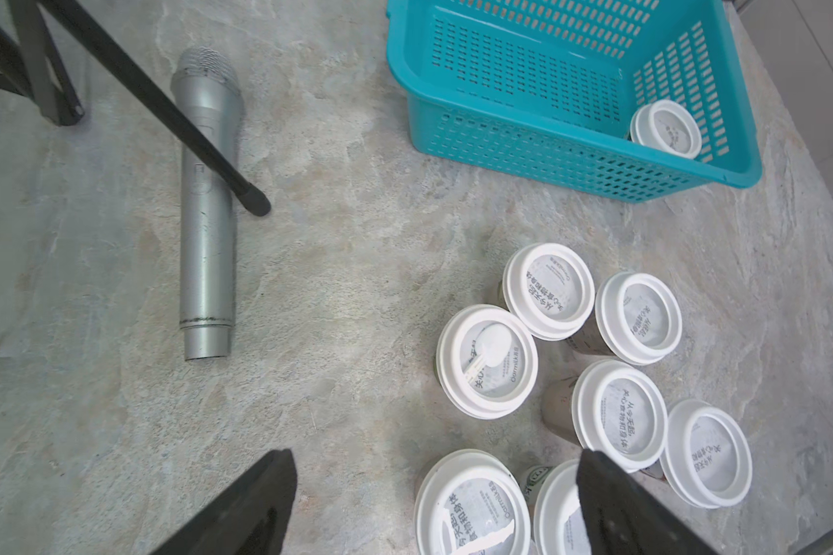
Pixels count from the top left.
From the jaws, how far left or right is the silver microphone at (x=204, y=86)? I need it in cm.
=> left: 17.9 centimetres
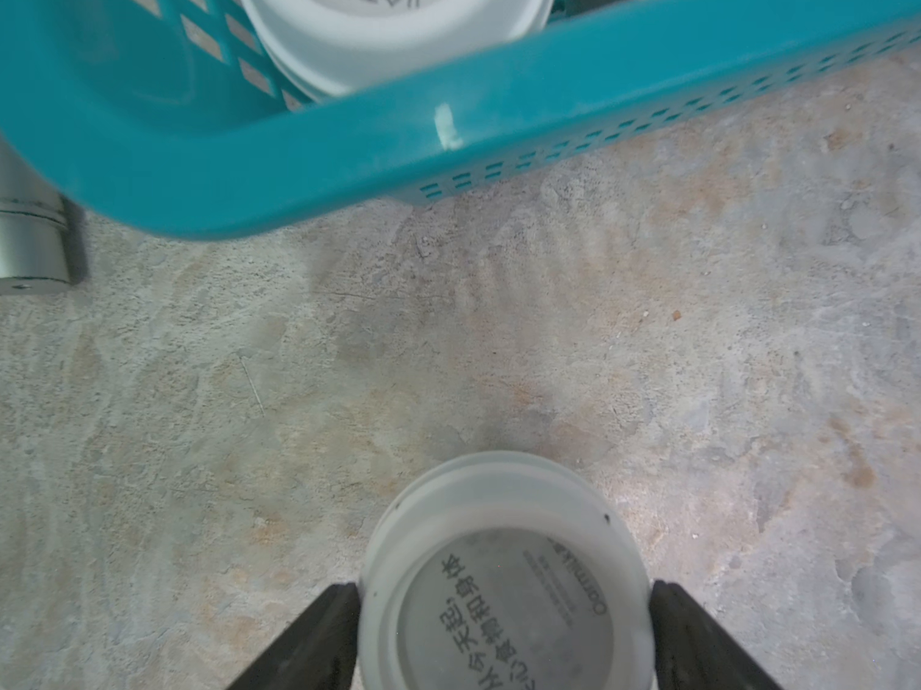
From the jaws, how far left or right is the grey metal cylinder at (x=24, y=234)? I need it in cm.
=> left: 16.6 centimetres
